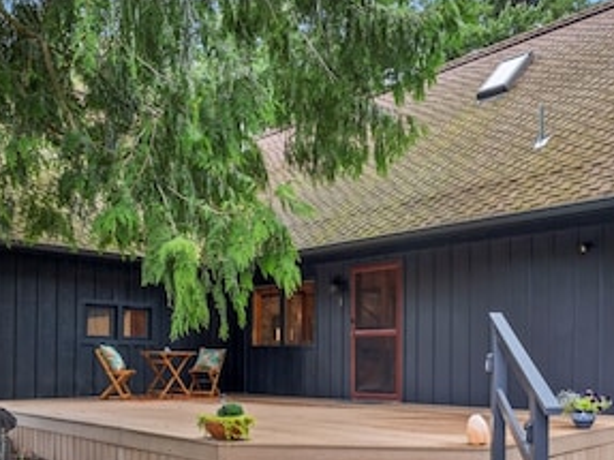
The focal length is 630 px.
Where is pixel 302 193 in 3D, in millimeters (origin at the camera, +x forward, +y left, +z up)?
(9385, 25, 484)

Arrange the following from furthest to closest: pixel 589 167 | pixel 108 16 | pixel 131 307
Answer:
pixel 131 307 > pixel 589 167 > pixel 108 16

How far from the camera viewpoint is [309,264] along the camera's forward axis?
8.31 metres

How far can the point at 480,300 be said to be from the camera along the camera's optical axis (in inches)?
258

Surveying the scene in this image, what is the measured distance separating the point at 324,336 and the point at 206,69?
195 inches

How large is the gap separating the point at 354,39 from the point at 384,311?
4.21 metres

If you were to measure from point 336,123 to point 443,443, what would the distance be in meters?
2.13

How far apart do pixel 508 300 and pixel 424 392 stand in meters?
1.40

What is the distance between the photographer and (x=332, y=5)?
3.82 metres

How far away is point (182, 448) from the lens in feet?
12.6

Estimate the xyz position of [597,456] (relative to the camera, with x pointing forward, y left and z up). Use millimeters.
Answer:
(4477, -2223, -1722)

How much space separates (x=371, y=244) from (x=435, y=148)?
2.02m

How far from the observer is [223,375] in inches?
355

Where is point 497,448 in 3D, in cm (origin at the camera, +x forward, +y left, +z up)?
(347, -111, -127)

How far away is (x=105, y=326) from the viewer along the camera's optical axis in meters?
8.33

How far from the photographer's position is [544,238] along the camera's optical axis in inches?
244

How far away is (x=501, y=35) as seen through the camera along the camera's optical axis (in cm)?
1720

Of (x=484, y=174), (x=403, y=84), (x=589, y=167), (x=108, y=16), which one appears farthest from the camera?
(x=484, y=174)

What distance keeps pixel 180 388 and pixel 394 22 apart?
18.8 feet

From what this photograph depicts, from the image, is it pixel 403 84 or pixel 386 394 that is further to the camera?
pixel 386 394

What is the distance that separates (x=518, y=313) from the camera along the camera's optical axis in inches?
245

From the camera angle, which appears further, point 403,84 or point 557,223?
point 557,223

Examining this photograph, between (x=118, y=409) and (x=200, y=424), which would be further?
(x=118, y=409)
